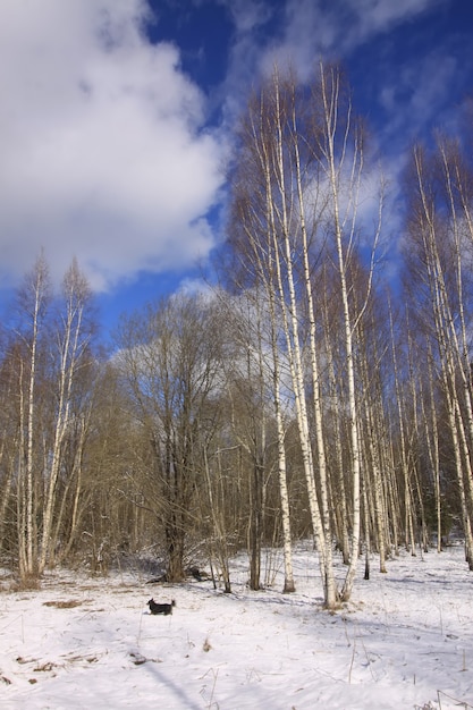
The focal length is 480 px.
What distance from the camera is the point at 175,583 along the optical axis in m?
13.5

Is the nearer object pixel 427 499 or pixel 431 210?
pixel 431 210

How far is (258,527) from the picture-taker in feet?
38.0

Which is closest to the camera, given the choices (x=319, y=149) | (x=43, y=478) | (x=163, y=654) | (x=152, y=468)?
(x=163, y=654)

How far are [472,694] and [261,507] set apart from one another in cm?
777

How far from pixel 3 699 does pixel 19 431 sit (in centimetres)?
1246

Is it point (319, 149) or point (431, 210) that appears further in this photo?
point (431, 210)

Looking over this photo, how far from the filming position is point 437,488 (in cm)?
2205

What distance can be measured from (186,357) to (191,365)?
0.97 feet

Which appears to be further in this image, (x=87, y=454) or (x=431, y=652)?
(x=87, y=454)

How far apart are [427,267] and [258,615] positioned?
35.8 feet

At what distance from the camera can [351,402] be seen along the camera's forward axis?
9.16 metres

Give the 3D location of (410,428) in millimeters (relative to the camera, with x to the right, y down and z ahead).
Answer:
(9523, 4015, 26078)

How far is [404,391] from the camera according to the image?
75.5 ft

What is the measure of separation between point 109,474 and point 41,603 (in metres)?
5.50

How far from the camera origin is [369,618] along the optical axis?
7848 millimetres

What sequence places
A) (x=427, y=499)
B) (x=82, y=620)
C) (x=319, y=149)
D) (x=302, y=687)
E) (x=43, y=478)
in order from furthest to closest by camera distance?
(x=427, y=499) > (x=43, y=478) > (x=319, y=149) > (x=82, y=620) > (x=302, y=687)

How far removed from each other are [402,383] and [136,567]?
14074mm

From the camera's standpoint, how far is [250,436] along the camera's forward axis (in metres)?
12.3

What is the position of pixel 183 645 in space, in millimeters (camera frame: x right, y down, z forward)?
(-731, 3989, 6516)

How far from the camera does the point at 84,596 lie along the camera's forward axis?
1132 centimetres

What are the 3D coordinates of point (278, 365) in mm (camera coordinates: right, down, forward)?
(1011, 260, 11445)

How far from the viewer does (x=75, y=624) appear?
26.2 feet
